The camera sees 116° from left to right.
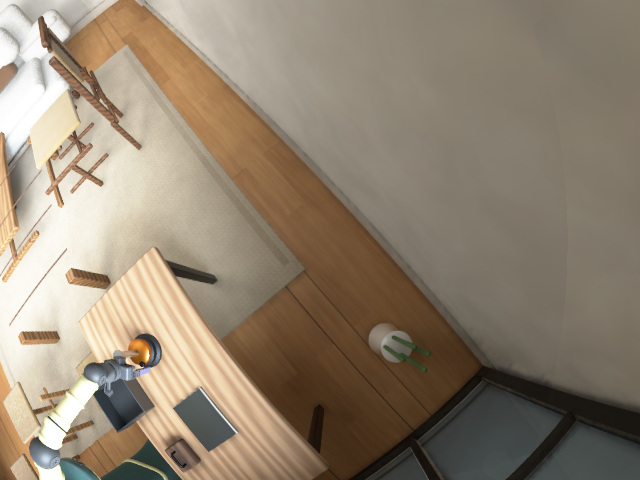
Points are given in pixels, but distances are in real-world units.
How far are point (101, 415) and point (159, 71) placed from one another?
10.034ft

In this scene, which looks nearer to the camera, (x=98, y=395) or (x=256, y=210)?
(x=98, y=395)

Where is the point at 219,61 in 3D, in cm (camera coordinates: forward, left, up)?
(207.8, 77.5, 137.6)

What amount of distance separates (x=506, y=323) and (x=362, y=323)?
92.6 centimetres

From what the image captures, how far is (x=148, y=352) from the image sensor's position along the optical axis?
1.081 m

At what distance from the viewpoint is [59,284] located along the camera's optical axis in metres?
2.023

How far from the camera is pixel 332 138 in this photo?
145.0 centimetres

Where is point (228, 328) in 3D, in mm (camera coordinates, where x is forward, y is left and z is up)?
(1913, 588, -568)

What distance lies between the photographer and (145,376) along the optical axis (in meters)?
1.129

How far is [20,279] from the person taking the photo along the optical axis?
2.051 metres

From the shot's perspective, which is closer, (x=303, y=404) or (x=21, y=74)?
(x=303, y=404)

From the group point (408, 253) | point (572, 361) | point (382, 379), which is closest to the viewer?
point (572, 361)

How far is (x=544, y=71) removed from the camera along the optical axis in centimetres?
38.1

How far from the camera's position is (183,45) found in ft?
8.194

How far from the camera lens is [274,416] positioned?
1084 mm

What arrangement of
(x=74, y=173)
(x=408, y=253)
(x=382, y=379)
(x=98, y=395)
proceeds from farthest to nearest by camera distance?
(x=74, y=173), (x=382, y=379), (x=408, y=253), (x=98, y=395)

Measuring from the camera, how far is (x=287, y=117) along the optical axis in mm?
1781

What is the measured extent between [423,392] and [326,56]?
191.5 cm

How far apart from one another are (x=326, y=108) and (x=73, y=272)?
1.853 meters

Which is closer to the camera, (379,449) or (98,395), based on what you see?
(98,395)

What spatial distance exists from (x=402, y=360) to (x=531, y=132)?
0.838 meters

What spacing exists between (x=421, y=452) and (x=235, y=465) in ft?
3.405

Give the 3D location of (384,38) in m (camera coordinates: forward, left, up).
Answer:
(0.657, -0.159, 0.497)
